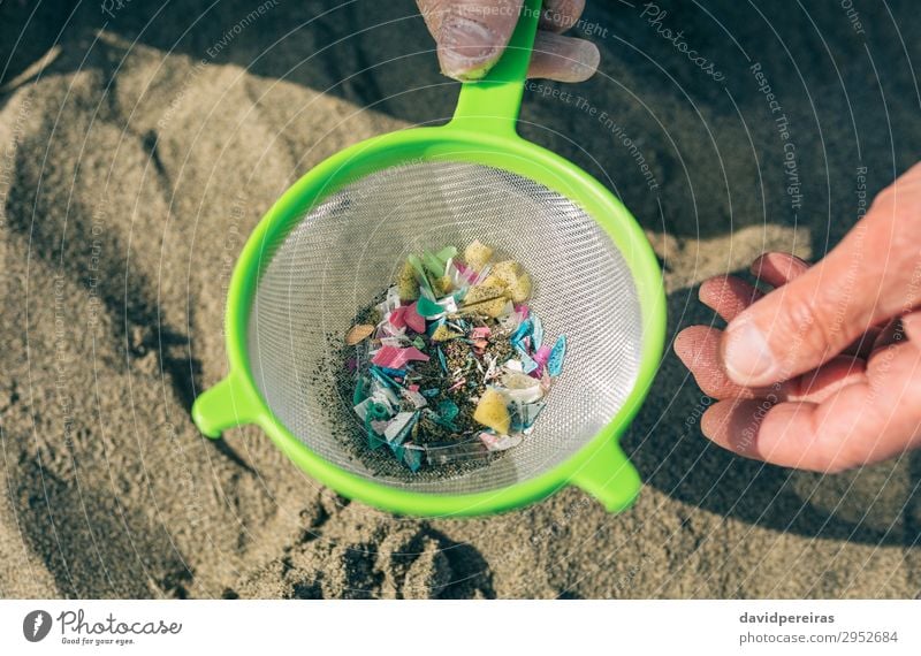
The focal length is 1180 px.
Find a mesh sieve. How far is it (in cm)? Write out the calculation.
Location: (420, 223)
Edge pixels: (255, 299), (638, 310)
Apparent size = sqrt((638 - 255)**2 + (310 - 299)**2) = 383 px
Real size ~ 11.6 cm
Depth = focal length * real size / apparent size = 1180 * 11.6 / 383 = 35.7 cm
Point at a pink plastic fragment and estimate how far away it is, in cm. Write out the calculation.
Location: (397, 357)
Edge pixels: (371, 359), (427, 356)
Apparent size = sqrt((427 - 371)**2 + (359 - 356)**2) = 56 px
Real size ~ 1.7 cm
Depth = focal length * real size / apparent size = 1180 * 1.7 / 56 = 35.8 cm
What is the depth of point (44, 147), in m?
0.391
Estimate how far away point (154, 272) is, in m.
0.387
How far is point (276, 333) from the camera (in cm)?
34.5
